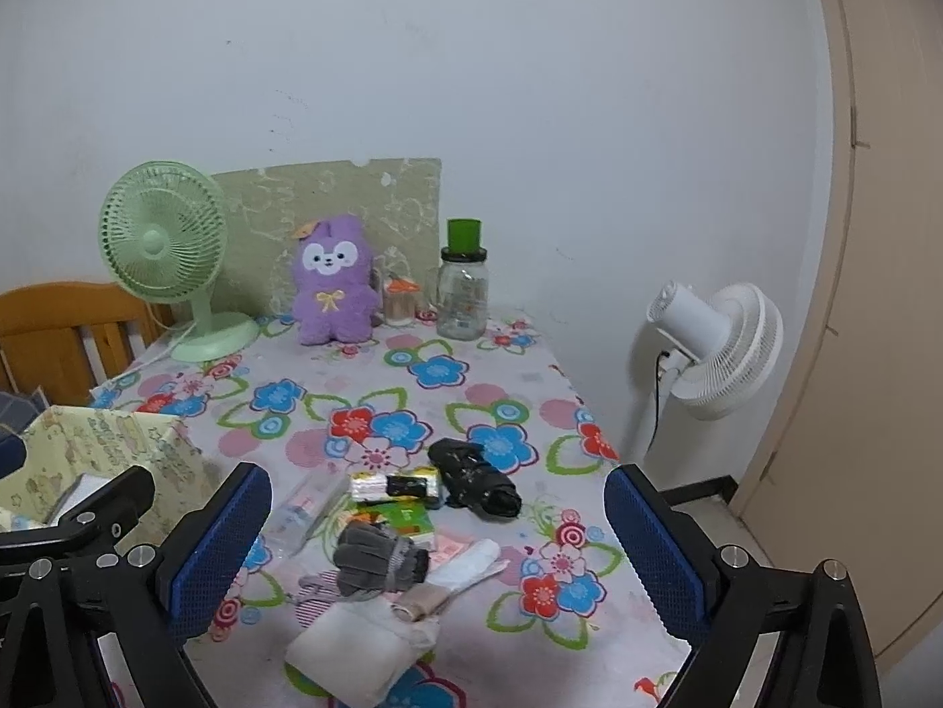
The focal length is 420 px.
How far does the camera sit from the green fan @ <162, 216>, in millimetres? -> Approx. 454 mm
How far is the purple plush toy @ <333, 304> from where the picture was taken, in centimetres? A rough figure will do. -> Approx. 63 cm
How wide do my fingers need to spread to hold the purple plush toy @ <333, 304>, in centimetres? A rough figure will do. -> Approx. 12 cm
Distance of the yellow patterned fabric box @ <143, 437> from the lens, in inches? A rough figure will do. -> Approx. 12 in
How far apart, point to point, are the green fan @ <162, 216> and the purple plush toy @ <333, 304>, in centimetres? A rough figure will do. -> Approx. 30 cm
